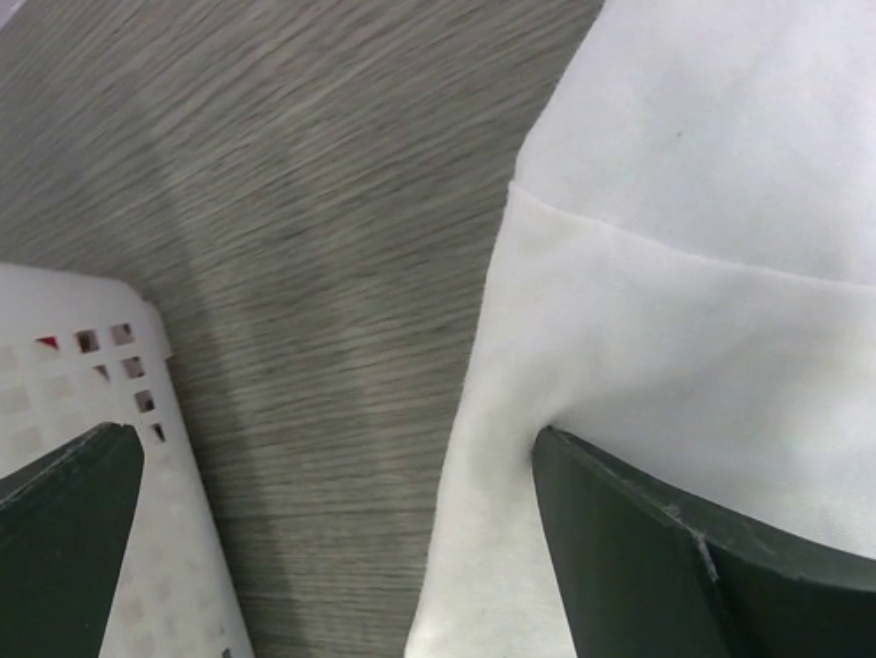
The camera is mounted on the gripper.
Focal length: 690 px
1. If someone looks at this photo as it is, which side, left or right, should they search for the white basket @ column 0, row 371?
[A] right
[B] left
[B] left
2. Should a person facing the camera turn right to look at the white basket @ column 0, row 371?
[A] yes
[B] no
[A] yes
